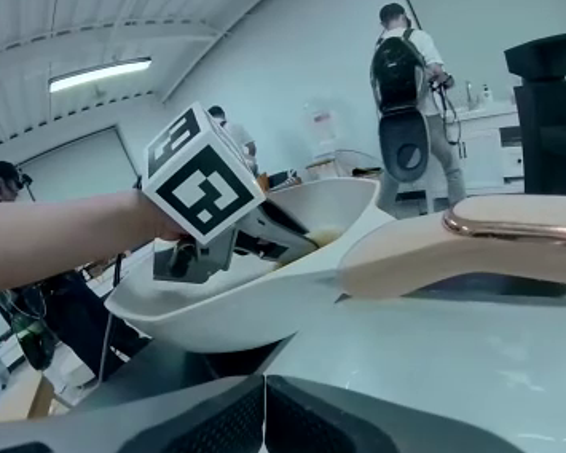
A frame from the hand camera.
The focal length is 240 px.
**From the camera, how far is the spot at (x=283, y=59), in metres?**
About 2.655 m

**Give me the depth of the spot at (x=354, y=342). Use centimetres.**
About 19.1 cm

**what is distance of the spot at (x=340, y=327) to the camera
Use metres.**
About 0.213 m

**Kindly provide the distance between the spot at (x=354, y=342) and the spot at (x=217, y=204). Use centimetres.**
About 16.2 cm

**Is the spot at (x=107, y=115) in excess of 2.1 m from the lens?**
Yes

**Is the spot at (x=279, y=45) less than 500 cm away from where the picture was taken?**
Yes

